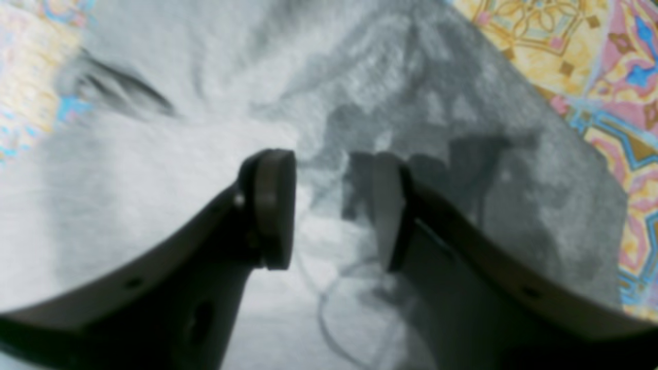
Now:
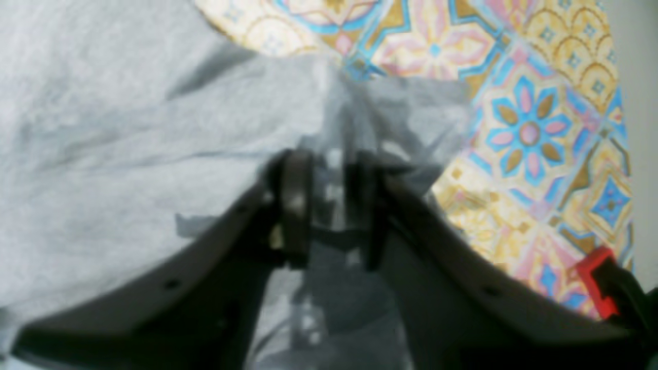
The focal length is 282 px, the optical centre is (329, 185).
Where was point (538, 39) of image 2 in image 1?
out of view
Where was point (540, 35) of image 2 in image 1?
out of view
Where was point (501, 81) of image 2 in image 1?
out of view
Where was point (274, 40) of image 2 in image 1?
hidden
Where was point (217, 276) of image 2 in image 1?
on the gripper
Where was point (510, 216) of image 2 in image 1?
out of view
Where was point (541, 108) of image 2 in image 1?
out of view
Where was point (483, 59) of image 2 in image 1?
out of view
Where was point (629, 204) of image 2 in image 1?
out of view
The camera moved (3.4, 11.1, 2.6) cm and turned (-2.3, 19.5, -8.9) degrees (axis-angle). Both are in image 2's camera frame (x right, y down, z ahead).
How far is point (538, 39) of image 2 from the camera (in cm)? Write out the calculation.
Match in image 1: out of view, so can't triangulate
Depth ≈ 19.9 cm
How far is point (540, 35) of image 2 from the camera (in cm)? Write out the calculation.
Match in image 1: out of view, so can't triangulate
Depth ≈ 19.9 cm
